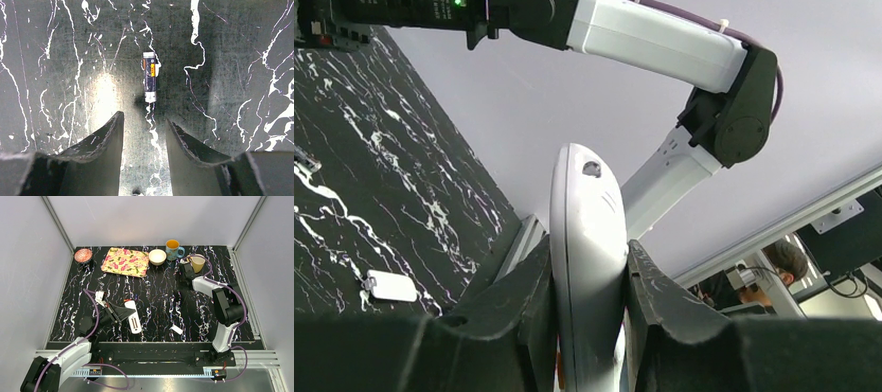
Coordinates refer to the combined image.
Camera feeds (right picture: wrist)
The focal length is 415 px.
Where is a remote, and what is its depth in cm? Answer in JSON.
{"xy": [587, 253], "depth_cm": 10.1}
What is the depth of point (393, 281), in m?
0.39
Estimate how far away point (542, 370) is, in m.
0.08
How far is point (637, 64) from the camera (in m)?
0.41
